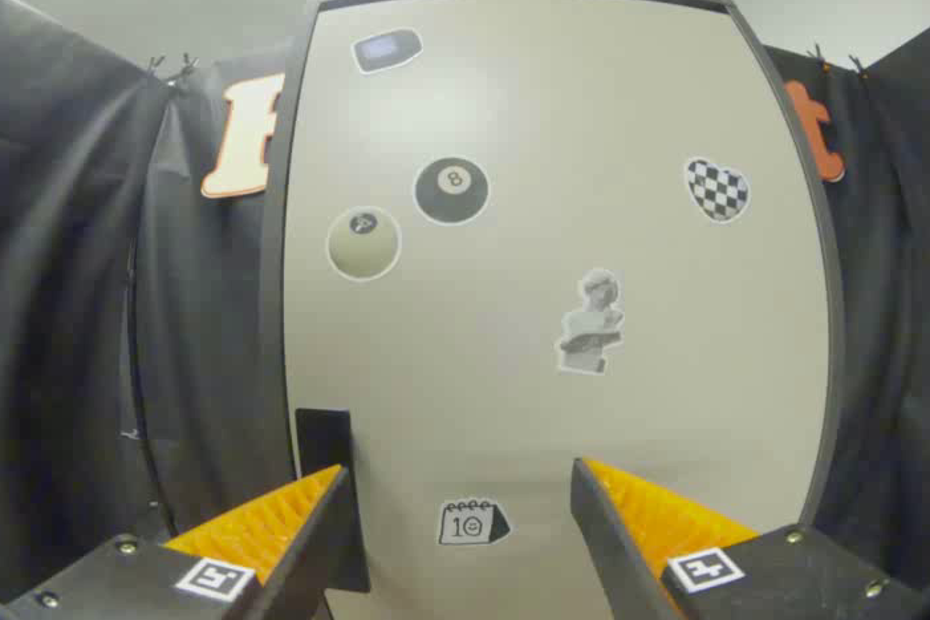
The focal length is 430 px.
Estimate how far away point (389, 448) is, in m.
0.216
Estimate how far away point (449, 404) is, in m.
0.217
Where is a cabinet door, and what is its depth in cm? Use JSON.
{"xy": [669, 441], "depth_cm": 20.6}
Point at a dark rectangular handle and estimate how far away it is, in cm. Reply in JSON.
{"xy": [325, 445], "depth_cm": 21.3}
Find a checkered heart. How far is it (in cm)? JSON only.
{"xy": [715, 190], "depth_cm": 22.3}
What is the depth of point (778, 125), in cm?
22.6
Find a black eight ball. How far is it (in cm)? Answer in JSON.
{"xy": [453, 190], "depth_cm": 23.5}
